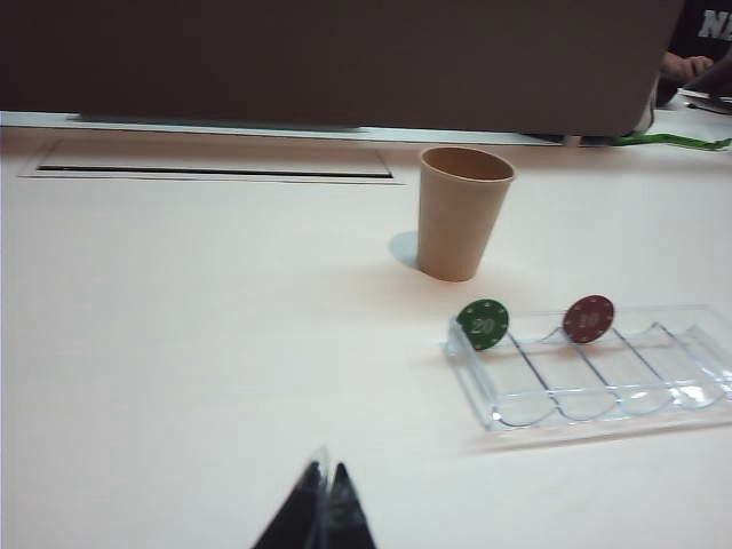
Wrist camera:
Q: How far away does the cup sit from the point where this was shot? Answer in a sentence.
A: The depth of the cup is 36.9 cm.
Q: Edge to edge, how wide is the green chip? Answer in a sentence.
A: In reality, the green chip is 3.1 cm wide.
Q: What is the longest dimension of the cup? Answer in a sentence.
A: The actual length of the cup is close to 10.8 cm.
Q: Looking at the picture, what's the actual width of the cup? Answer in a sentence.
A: To grasp the cup, the gripper must open about 5.9 cm.
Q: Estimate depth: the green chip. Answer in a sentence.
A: Along the camera's viewing axis, the green chip is 34.0 cm out.
